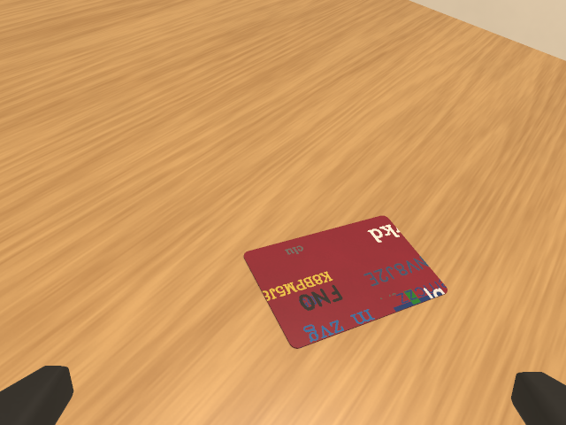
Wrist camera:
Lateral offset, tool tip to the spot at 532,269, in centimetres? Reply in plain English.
The off-center distance of the spot at 532,269 from the gripper centerline is 12.9 centimetres to the right.

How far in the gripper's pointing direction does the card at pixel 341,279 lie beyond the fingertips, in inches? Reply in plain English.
To be level with the card at pixel 341,279, the gripper must still advance 4.4 inches.

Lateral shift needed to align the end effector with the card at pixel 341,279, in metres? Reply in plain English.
The TCP must translate sideways to align with the card at pixel 341,279, by 0.027 metres to the right.

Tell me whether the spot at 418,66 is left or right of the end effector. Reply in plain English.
In the photo, the spot at 418,66 is found to the right of the gripper.

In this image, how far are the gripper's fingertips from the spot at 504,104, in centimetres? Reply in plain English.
Measured from the fingertips, the spot at 504,104 is 34.4 centimetres away.

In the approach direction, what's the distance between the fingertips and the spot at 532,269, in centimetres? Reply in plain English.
Depth-wise, along the approach, the spot at 532,269 lies in front of the fingers by 13.9 centimetres.

